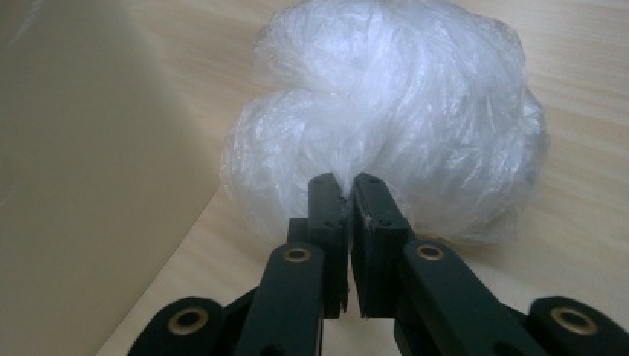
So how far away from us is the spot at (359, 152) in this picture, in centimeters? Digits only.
10.7

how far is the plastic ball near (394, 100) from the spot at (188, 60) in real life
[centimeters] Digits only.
20.5

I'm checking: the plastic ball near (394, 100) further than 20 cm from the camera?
No

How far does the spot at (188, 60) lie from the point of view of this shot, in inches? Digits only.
10.2

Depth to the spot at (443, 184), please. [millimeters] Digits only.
108

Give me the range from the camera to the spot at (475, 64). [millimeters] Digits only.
117

